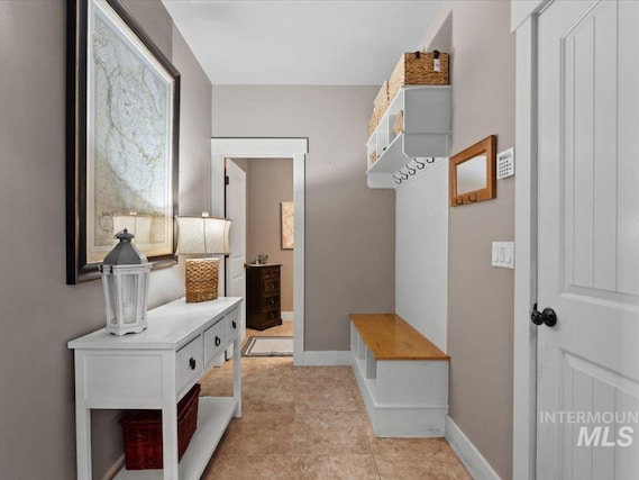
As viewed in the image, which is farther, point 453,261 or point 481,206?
point 453,261

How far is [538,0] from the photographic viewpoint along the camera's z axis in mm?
1331

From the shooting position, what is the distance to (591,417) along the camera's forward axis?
45.3 inches

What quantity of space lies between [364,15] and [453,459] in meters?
2.75

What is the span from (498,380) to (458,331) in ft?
1.48

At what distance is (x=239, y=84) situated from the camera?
354cm

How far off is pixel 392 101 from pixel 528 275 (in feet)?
4.70

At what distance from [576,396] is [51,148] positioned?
1.98 m

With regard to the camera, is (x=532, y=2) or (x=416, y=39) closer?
(x=532, y=2)

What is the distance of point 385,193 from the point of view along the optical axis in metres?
3.55

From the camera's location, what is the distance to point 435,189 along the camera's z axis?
2.48 metres

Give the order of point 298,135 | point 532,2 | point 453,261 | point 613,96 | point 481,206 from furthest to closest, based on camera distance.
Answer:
point 298,135, point 453,261, point 481,206, point 532,2, point 613,96

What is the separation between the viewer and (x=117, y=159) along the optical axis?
177 centimetres

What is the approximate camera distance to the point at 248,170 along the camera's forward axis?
5541mm

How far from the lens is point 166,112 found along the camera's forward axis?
2346 millimetres

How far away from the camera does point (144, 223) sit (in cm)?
202

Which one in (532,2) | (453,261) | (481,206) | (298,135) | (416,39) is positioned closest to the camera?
(532,2)

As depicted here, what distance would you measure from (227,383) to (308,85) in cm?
273

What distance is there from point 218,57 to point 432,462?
10.5ft

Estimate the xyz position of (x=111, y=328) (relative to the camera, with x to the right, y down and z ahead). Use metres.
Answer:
(-0.84, 0.36, 1.52)

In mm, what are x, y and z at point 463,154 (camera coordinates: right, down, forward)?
(756, -450, 1985)

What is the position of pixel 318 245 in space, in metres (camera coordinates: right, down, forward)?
(-0.01, 0.05, 3.54)
